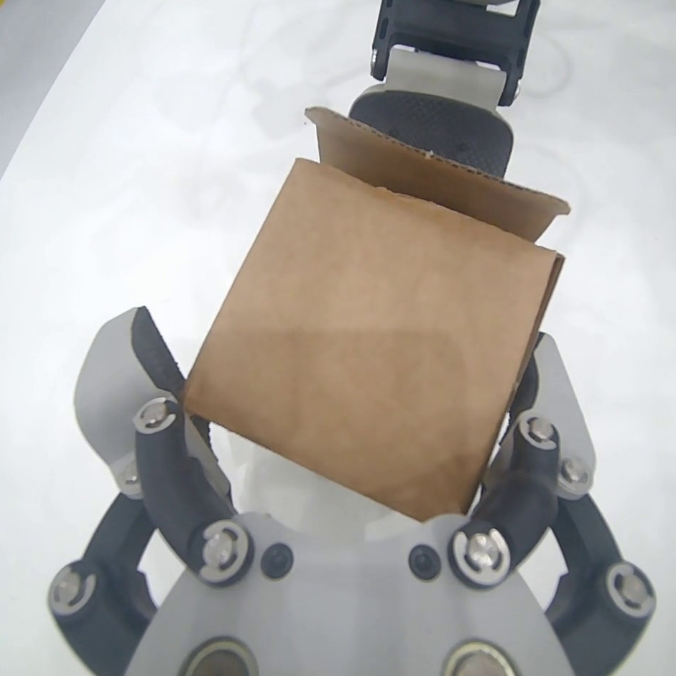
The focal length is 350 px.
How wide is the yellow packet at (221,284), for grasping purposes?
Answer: I can't see the yellow packet here.
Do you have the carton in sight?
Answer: yes
